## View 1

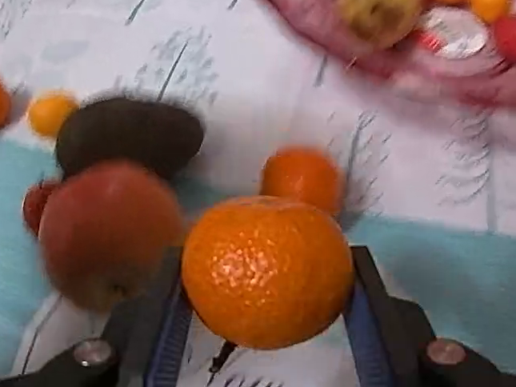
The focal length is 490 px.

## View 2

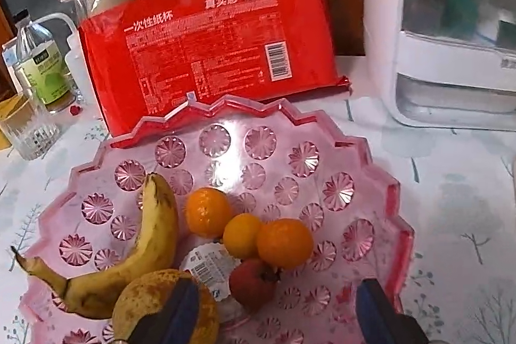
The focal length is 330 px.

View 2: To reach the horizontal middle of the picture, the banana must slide right.
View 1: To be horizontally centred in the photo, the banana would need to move left.
